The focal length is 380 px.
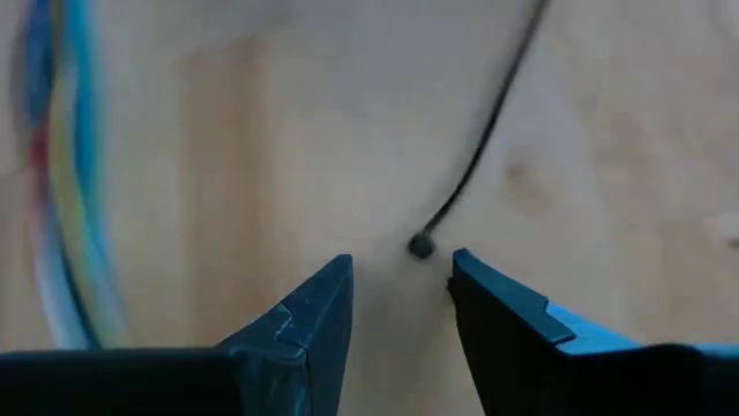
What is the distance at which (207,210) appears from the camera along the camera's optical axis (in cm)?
12.8

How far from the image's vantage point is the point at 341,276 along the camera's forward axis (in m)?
0.086

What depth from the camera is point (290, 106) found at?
0.425 feet

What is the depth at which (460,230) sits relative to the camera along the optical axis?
11.2 centimetres

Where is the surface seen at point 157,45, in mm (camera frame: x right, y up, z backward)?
(-84, 64, -145)

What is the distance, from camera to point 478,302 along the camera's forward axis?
84 mm

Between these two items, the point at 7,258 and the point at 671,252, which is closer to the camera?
the point at 671,252

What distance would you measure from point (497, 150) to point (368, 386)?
0.261 ft

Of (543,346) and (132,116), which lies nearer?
(543,346)

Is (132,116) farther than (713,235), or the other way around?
(132,116)

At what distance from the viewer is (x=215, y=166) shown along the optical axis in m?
0.131

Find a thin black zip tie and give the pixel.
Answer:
(479,150)

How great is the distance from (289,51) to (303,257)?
0.242 ft

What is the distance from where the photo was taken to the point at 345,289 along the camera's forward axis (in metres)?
0.085

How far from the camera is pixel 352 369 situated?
0.361ft

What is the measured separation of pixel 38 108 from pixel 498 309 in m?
0.188

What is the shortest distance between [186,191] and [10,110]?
0.306 ft

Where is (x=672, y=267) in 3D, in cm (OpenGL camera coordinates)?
(8.1, -1.6, -10.0)
